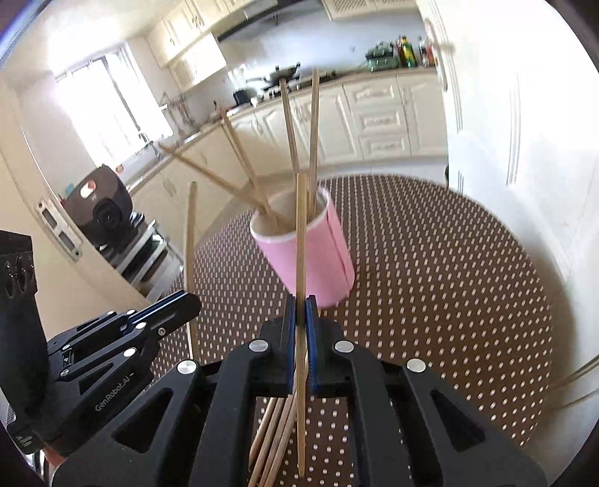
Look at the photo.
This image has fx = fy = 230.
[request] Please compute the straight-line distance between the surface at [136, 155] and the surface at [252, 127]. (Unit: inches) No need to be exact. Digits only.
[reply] 43
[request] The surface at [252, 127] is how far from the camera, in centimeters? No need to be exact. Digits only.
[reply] 175
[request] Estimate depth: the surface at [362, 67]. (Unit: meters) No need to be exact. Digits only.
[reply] 1.41
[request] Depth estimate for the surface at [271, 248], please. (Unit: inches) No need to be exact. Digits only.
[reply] 7
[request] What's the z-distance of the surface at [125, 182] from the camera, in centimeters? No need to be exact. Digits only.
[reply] 152
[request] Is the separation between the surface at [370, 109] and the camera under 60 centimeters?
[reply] nope
